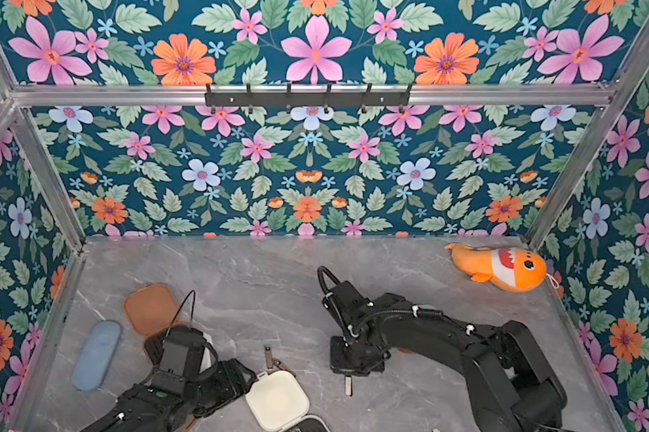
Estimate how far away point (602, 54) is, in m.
0.899
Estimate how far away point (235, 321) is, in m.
1.078
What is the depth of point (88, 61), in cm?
90.7
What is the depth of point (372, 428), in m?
0.917
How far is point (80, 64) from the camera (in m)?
0.914
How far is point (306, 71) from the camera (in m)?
0.932
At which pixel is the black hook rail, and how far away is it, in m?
(247, 98), 0.940 m
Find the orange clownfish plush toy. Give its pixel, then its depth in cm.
(509, 268), 106.1 cm
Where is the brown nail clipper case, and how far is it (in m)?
(149, 309), 1.072 m
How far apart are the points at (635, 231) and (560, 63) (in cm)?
35.4
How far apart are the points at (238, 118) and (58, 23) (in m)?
0.363
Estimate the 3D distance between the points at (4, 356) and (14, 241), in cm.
24.2
